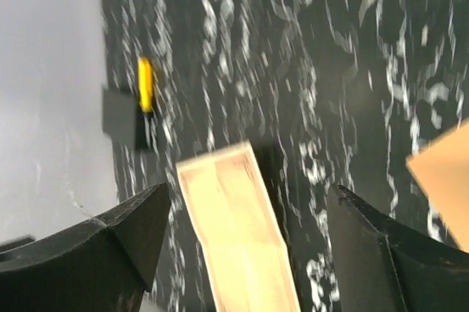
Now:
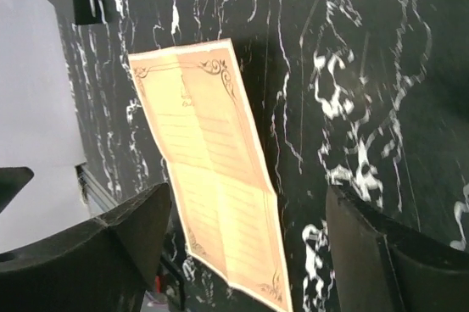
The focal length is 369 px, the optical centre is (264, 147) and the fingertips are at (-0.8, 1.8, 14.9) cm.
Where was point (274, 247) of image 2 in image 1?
[288, 290]
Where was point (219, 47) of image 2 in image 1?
[242, 147]
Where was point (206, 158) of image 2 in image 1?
[233, 231]
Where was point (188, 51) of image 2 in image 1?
[222, 156]
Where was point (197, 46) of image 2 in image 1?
[226, 149]
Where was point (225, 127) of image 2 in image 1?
[247, 202]
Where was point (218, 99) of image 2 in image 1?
[242, 182]
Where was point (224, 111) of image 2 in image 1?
[247, 190]
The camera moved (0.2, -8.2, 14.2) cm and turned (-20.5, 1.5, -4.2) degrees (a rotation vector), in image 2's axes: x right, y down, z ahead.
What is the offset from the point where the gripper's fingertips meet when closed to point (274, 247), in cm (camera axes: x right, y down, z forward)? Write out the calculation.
Same point in image 1: (288, 290)
Lens distortion: small
With the camera's turn undone = (288, 290) rotated by (20.5, -1.5, 4.2) degrees = (272, 152)
Parallax in y = 152 − 247 = -95 px
Pixels from centre = 152 − 147 = 5 px
Depth = (focal length × move down − pixels from centre × move ahead) / parallax = (369 × (-8.2) − 5 × 14.2) / (-95) = (-3025.8 − 71) / (-95) = -3096.8 / (-95) = 32.6 cm
Right of the camera = (x − centre x) × depth / focal length = (274 − 264) × 32.6 / 369 = 0.9 cm
Down from the camera = (y − centre y) × depth / focal length = (247 − 147) × 32.6 / 369 = 8.8 cm
From the fingertips = (right, down, depth) − fingertips = (0.9, 8.8, 32.6) − (-0.8, 1.8, 14.9) = (1.7, 7.0, 17.7) cm
Between the fingers? no
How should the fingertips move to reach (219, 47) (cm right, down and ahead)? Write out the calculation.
Same point in image 1: (242, 147)
Lens distortion: small
With the camera's turn undone = (242, 147) rotated by (20.5, -1.5, 4.2) degrees = (236, 7)
Parallax in y = 7 − 47 = -40 px
Pixels from centre = 7 − 147 = -140 px
Depth = (focal length × move down − pixels from centre × move ahead) / parallax = (369 × (-8.2) − (-140) × 14.2) / (-40) = (-3025.8 − (-1988)) / (-40) = -1037.8 / (-40) = 25.9 cm
Right of the camera = (x − centre x) × depth / focal length = (219 − 264) × 25.9 / 369 = -3.2 cm
Down from the camera = (y − centre y) × depth / focal length = (47 − 147) × 25.9 / 369 = -7.0 cm
From the fingertips = (right, down, depth) − fingertips = (-3.2, -7.0, 25.9) − (-0.8, 1.8, 14.9) = (-2.4, -8.8, 11.0) cm
Between the fingers? no
